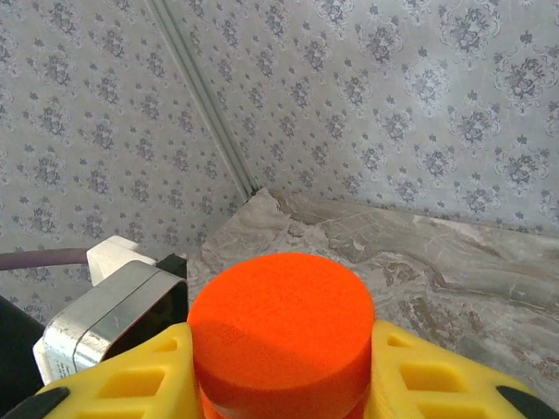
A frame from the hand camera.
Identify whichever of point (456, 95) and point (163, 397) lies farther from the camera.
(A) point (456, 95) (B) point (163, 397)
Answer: A
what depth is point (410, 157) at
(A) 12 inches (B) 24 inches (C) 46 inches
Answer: B
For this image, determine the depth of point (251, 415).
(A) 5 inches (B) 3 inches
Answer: B
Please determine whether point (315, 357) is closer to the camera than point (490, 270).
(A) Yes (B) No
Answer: A
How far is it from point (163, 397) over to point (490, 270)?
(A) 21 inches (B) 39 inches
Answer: A
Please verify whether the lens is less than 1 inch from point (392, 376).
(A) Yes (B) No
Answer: B
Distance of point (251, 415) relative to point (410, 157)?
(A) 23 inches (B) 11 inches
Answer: A
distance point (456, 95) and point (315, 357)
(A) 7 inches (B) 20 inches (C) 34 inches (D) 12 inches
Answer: B
